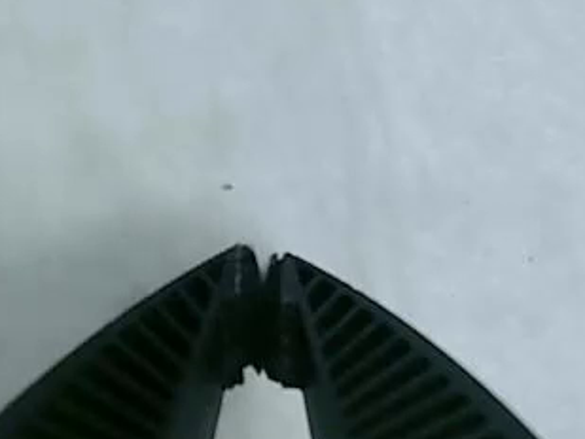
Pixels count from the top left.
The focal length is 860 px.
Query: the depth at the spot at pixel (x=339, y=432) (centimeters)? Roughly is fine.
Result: 10 cm.
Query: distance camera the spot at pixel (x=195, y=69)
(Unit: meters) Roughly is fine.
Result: 0.13 m.
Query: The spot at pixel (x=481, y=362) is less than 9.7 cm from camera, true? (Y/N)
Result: N.
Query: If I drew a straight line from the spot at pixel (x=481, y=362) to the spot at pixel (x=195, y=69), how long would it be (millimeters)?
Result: 65 mm.
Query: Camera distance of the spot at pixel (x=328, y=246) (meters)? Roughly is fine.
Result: 0.13 m.
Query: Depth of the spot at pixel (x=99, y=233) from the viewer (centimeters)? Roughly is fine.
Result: 13 cm.
